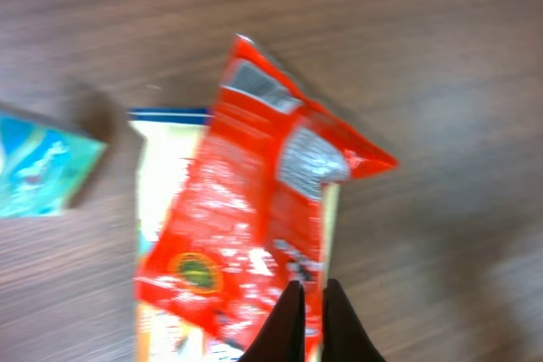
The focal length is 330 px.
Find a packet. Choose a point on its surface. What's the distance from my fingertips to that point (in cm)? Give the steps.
Where the fingertips would meet: pixel (312, 297), depth ≈ 9.5 cm
Packet: pixel (239, 245), depth ≈ 17.4 cm
Forward = object depth - fingertip depth = 17.4 - 9.5 = 7.9 cm
Right of the fingertips ≈ -3.9 cm
Down from the fingertips ≈ 0.0 cm
Total distance = √(forward² + right² + down²) = √(7.9² + (-3.9)² + 0.0²) = 8.8 cm
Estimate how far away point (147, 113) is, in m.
0.194
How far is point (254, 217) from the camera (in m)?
0.168
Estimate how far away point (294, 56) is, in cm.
22.1
